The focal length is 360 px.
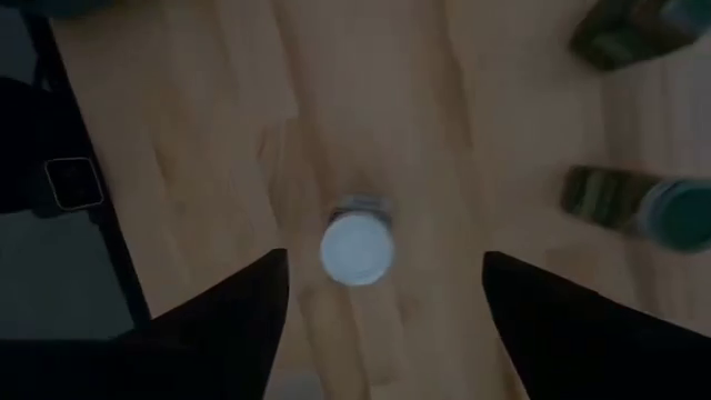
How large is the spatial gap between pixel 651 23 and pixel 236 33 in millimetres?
296

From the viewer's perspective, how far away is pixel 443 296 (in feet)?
1.103

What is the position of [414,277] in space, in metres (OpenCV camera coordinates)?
(0.052, 0.070, 0.335)

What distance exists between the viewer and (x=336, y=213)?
0.787 ft

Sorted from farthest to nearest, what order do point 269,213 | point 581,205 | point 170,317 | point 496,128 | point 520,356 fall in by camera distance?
point 269,213
point 496,128
point 581,205
point 520,356
point 170,317

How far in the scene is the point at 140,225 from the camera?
342mm

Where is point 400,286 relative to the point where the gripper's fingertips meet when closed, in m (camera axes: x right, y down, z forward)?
(0.029, 0.060, 0.228)

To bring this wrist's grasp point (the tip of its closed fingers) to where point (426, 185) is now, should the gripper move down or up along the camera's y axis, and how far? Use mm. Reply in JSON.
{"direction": "up", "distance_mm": 33}

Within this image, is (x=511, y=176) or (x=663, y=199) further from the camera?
(x=511, y=176)

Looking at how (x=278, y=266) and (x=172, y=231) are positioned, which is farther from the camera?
(x=172, y=231)

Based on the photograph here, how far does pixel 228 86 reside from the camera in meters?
0.314

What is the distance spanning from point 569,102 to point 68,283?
498 millimetres

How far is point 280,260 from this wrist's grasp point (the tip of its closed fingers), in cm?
3.4

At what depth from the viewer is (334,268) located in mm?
224

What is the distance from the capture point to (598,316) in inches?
2.61

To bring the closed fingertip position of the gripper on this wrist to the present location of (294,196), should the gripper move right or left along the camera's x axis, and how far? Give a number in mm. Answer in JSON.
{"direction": "left", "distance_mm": 68}

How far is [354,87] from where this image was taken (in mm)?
308

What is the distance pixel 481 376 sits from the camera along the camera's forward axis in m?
0.348

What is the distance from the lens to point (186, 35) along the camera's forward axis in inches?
12.19

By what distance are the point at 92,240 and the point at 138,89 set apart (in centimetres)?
15.3

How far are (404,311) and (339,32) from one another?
0.838 feet

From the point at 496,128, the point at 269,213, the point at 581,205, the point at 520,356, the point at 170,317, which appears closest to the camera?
the point at 170,317

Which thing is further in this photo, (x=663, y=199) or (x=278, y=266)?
(x=663, y=199)

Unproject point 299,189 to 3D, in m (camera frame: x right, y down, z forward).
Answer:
(-0.053, -0.011, 0.326)

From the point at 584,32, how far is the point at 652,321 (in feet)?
0.924

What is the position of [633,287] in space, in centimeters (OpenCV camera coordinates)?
(25.0, 7.7, 32.5)

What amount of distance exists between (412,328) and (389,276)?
5.7 centimetres
